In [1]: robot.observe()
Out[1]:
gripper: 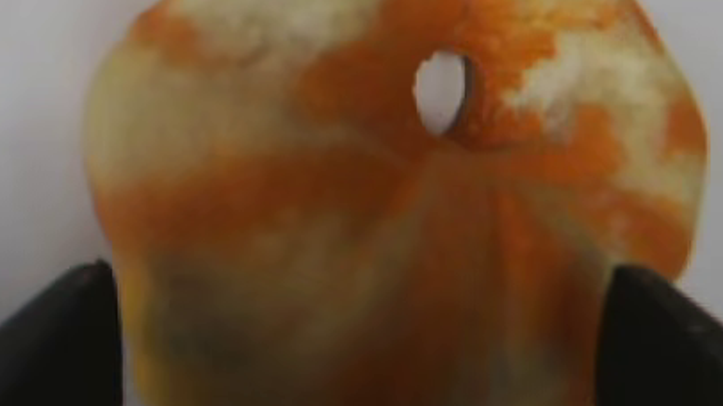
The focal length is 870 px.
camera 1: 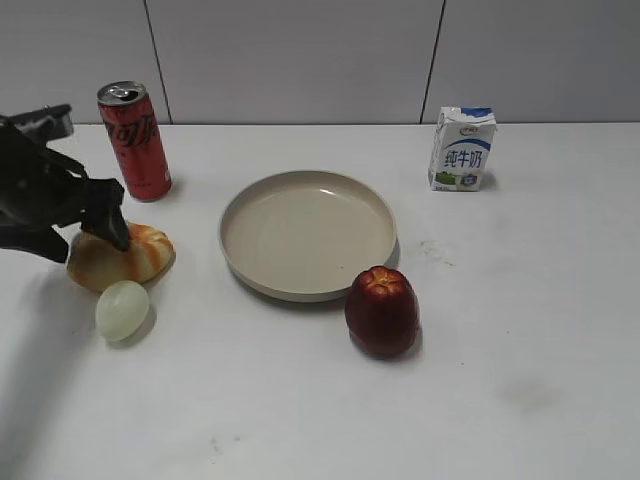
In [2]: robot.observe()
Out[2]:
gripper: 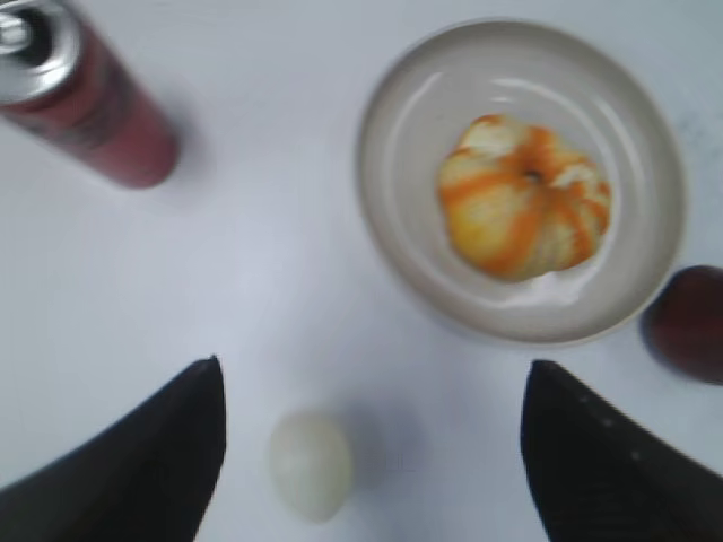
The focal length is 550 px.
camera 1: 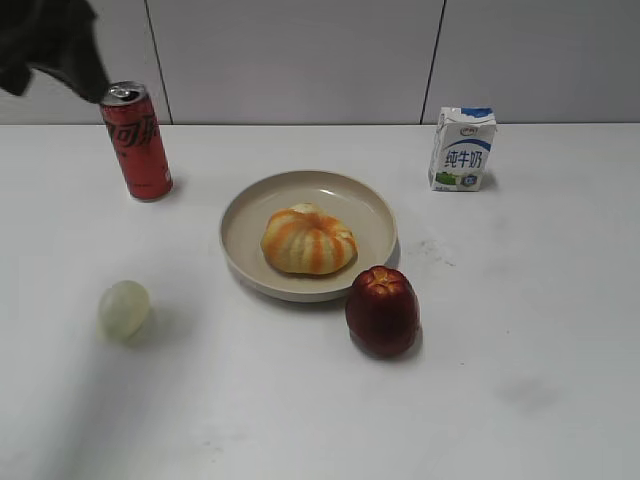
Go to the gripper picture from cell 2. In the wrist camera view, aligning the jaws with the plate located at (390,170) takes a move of 1.2 centimeters right and 0.1 centimeters up.
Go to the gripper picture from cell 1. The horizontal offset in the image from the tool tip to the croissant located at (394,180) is 0.4 centimeters right.
